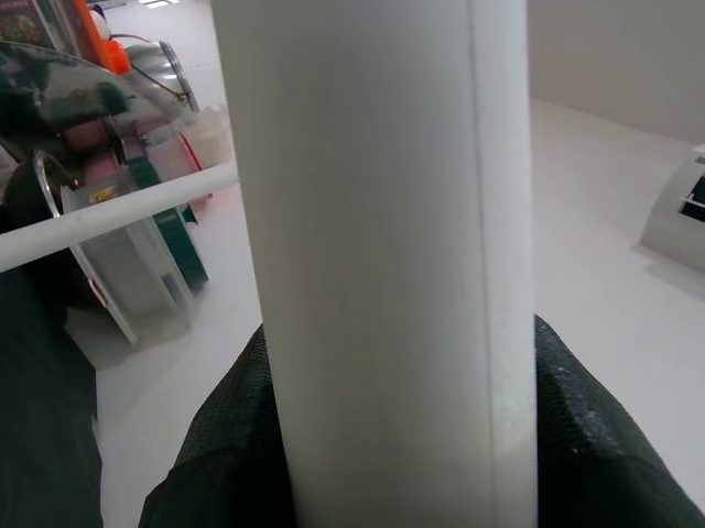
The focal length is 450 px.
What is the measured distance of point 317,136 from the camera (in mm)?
59

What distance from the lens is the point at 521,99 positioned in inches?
2.40

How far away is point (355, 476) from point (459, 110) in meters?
0.049

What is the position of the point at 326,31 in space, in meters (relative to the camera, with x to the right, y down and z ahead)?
(-0.004, -0.030, 0.057)

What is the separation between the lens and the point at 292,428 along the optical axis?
6.2 cm

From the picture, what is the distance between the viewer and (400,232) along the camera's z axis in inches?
2.16

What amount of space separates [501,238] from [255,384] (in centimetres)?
4.0

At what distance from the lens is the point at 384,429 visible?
56mm

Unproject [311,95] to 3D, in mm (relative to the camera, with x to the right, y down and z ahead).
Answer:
(-6, -22, 59)

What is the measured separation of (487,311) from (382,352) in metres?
0.014

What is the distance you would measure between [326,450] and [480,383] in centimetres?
2.2

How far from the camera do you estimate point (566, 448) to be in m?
0.060

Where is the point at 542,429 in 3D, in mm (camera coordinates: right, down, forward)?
(27, 24, 64)

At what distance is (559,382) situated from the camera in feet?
0.217

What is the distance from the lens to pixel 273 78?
0.061 metres

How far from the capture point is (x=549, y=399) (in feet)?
0.213
